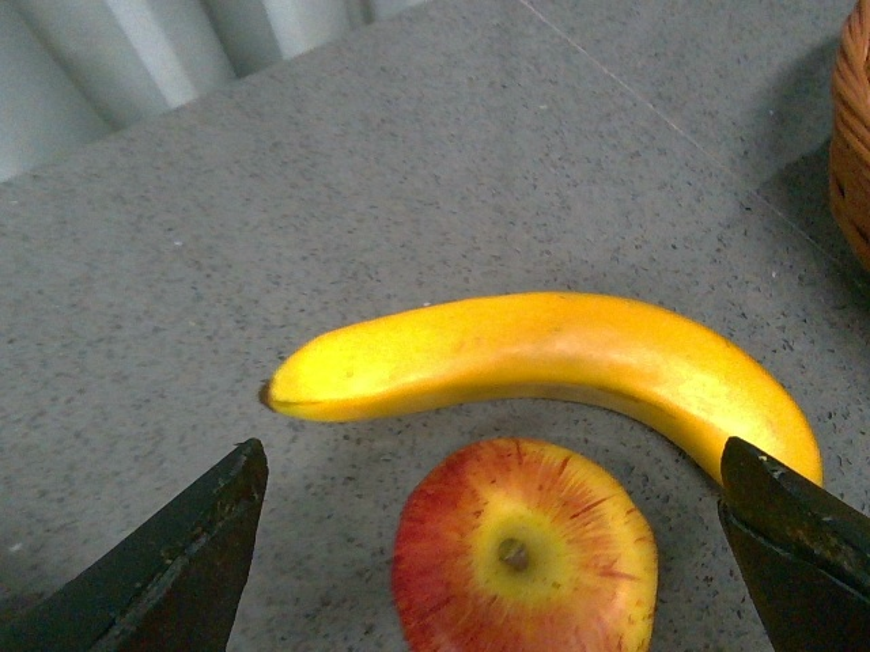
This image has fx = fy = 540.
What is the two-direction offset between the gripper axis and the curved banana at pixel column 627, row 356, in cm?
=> It's 5.4 centimetres right and 2.5 centimetres down.
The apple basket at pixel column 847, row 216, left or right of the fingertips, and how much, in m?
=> It's 0.160 metres right.
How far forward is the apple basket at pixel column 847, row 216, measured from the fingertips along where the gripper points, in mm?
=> 137 millimetres in the pointing direction.
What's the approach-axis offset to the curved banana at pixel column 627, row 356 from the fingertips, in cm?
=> The curved banana at pixel column 627, row 356 is 7.1 centimetres ahead.
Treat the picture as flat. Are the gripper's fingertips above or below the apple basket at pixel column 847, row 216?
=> The gripper's fingertips appear below the apple basket at pixel column 847, row 216 in the picture.
